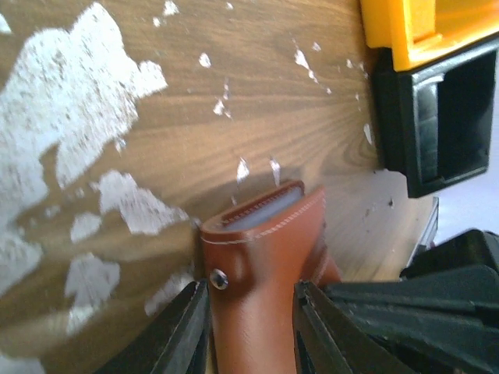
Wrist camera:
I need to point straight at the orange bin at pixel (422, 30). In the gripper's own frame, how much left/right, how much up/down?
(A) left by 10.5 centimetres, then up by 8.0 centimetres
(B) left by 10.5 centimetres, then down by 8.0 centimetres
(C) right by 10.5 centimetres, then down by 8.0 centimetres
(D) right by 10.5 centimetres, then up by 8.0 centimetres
D

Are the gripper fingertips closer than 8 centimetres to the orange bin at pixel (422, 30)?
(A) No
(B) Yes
A

